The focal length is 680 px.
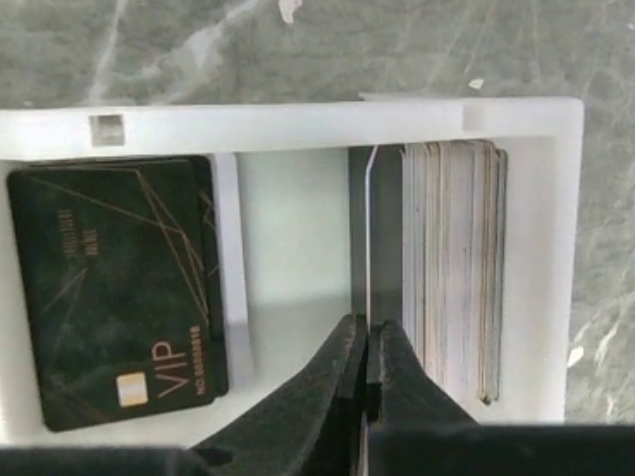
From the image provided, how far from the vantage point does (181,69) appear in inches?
8.99

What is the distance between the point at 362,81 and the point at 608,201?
0.410 feet

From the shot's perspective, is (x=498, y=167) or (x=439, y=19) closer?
(x=498, y=167)

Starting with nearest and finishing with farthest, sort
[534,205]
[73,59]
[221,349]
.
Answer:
1. [534,205]
2. [73,59]
3. [221,349]

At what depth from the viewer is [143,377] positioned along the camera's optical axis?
233 mm

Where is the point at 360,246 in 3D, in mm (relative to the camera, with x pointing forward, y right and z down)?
(252, 16, 3)

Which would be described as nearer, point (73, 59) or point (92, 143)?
point (92, 143)

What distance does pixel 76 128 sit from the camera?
0.152 metres

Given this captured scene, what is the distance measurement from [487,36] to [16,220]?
17.5 cm

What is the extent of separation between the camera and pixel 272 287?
0.253 m

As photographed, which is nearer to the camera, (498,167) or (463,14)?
(498,167)

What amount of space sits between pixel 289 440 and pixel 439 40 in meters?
0.200

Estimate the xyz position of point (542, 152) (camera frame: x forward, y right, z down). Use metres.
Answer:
(0.184, 0.063, -0.024)

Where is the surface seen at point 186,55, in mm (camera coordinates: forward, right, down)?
(228, -42, -59)

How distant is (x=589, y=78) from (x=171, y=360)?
0.645ft

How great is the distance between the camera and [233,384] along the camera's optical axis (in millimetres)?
257

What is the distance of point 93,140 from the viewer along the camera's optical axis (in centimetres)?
15.4

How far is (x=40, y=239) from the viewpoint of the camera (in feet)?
0.710

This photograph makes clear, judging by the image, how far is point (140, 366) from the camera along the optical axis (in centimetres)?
23.2

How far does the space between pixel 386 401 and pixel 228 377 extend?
0.554ft

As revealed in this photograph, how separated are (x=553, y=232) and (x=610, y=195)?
0.116 meters

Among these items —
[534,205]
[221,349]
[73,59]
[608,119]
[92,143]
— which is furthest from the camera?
[608,119]

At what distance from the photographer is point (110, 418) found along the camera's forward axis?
23.3 centimetres
